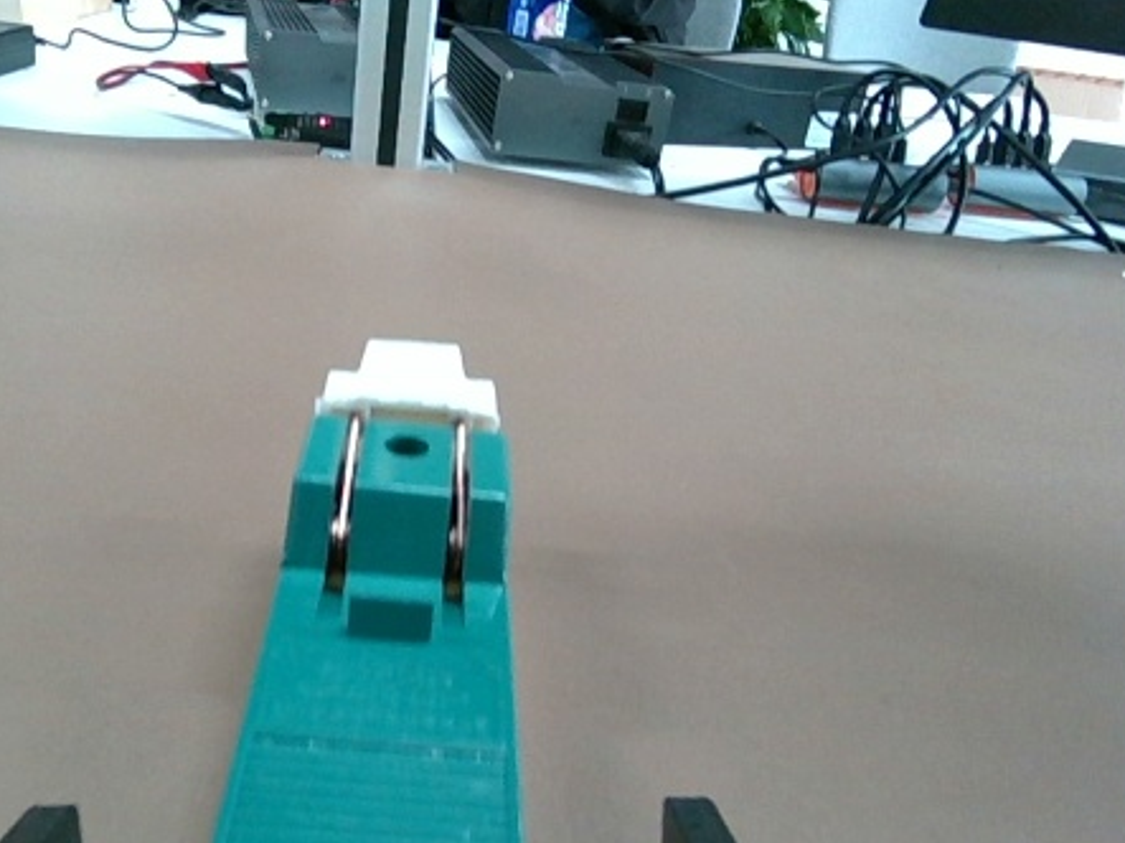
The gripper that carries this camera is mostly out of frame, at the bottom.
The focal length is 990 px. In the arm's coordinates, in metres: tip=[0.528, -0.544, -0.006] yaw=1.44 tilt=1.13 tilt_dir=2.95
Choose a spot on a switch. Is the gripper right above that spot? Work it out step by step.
Switch: at (382, 696)
Going straight down, the gripper lands at: (377, 822)
Gap right in the picture ≈ -0.001 m
Gap up in the picture ≈ 0.002 m
Picture right, in the arm's axes = (cos(yaw), sin(yaw)) = (cos(1.44), sin(1.44)) = (0.130, 0.991)
Picture up, in the arm's axes = (-sin(yaw), cos(yaw)) = (-0.991, 0.130)
Move = gap right × picture right + gap up × picture up = -0.001 × (0.130, 0.991) + 0.002 × (-0.991, 0.130) = (-0.002, -0.001) m
Target = tip + move = (0.528, -0.544) + (-0.002, -0.001) = (0.526, -0.545) m
Distance to move = √((-0.002)² + (-0.001)²) = 0.002 m
Lined up (within 0.02 m)? 0.002 < 0.02, so yes
